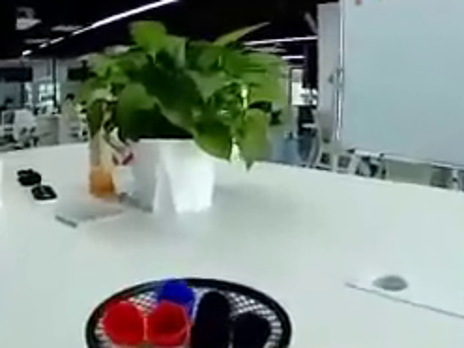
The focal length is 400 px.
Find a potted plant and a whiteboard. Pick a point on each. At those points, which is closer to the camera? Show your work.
Potted plant: pixel (188, 101), depth ~ 58.9 cm
Whiteboard: pixel (446, 55), depth ~ 95.5 cm
Depths: 58.9 < 95.5
Closer: potted plant
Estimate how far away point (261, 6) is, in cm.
477.5
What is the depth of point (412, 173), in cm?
225.2
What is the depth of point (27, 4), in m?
4.70
